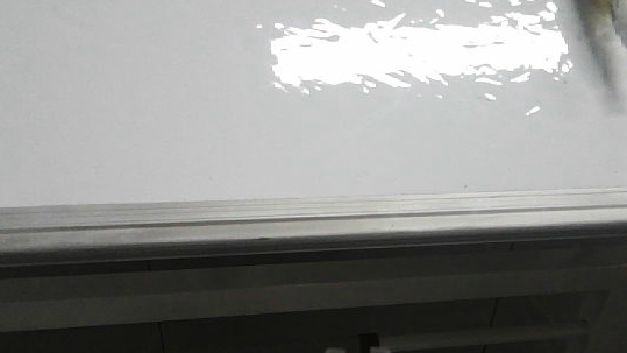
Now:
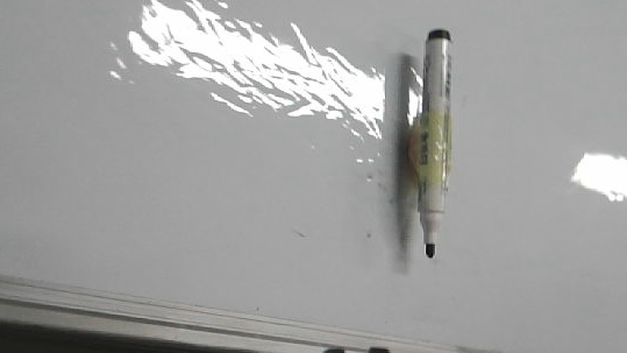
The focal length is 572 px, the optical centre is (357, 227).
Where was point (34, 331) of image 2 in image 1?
[261, 246]
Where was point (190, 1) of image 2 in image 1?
out of view
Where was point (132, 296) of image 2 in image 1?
[338, 196]
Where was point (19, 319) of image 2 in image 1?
[244, 235]
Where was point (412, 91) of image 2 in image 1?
out of view
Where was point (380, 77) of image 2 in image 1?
out of view
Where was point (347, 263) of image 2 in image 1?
[549, 117]
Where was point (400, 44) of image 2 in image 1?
out of view
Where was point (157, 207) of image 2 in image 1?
[336, 106]
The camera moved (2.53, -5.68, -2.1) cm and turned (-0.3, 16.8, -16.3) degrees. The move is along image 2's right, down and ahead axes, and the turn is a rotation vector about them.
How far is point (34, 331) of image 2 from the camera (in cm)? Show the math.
Match in image 1: (261, 246)
Lens distortion: small
With the camera's turn undone = (261, 246) rotated by (0.3, -16.8, 16.3) degrees = (75, 189)
Disparity in y = 189 - 331 = -142 px
Pixels from centre = 189 - 227 = -38 px
Depth = (focal length * move down - pixels from centre * move ahead) / disparity = (572 * (-5.68) - (-38) * (-2.1)) / (-142) = (-3248.96 - 79.8) / (-142) = -3328.76 / (-142) = 23.4 cm
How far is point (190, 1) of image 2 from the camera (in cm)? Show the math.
Match in image 1: out of view, so can't triangulate
Estimated depth ~ 27.9 cm
